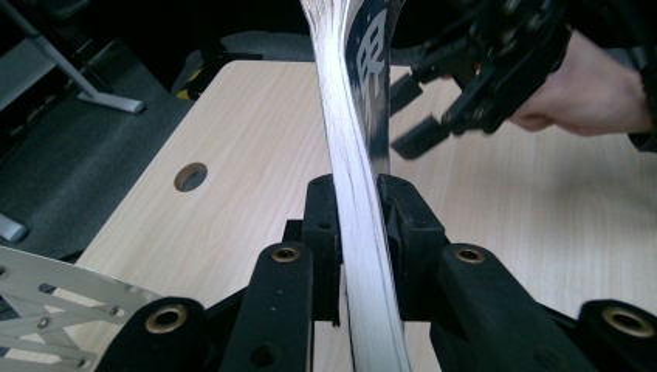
<question>Looking at this photo, what's the depth of point <327, 89>?
1. 9.5 centimeters
2. 17.6 centimeters
3. 60.7 centimeters
4. 32.7 centimeters</question>
<answer>1.</answer>
<question>What is the depth value of point <357, 48>?
1. 5.4 centimeters
2. 10.7 centimeters</question>
<answer>2.</answer>
<question>How much distance lies between point <259, 93> and point <104, 293>, point to point?
1. 34.4 centimeters
2. 15.7 centimeters
3. 75.0 centimeters
4. 163.8 centimeters</question>
<answer>1.</answer>
<question>Point <323, 295> or point <564, 137>, farther from camera?
1. point <564, 137>
2. point <323, 295></question>
<answer>1.</answer>
<question>Point <268, 205> closer than point <104, 293>?
1. No
2. Yes</question>
<answer>1.</answer>
<question>Find the depth of point <259, 93>.
1. 52.5 centimeters
2. 25.0 centimeters</question>
<answer>1.</answer>
